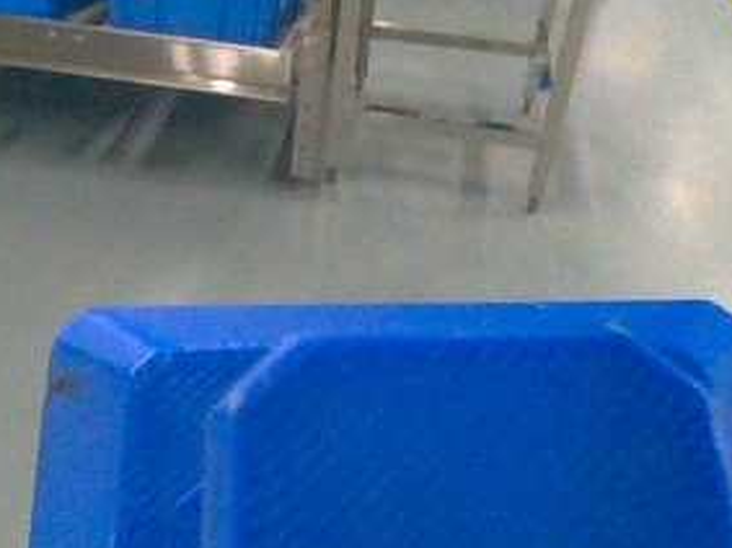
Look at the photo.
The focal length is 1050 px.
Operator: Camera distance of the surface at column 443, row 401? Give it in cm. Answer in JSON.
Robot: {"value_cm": 6.5}
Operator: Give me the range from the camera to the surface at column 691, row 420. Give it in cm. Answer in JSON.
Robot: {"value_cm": 6.7}
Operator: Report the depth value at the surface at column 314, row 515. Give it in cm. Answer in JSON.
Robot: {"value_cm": 6.2}
